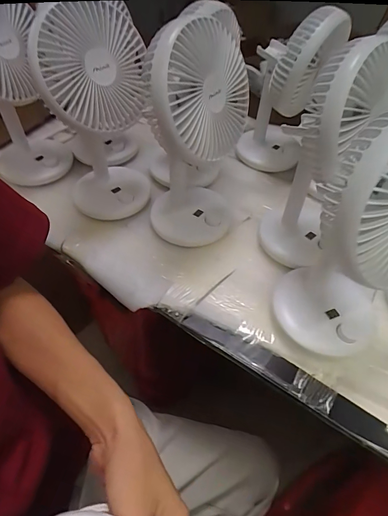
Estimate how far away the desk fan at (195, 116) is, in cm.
40.5
